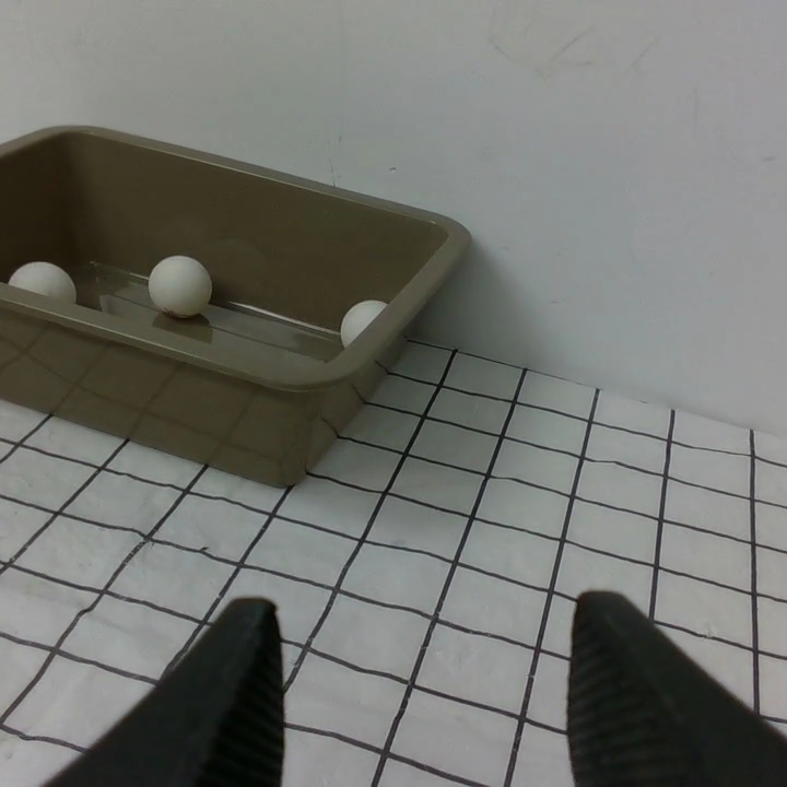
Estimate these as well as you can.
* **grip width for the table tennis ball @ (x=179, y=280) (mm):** 40
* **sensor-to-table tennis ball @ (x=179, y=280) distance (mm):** 642
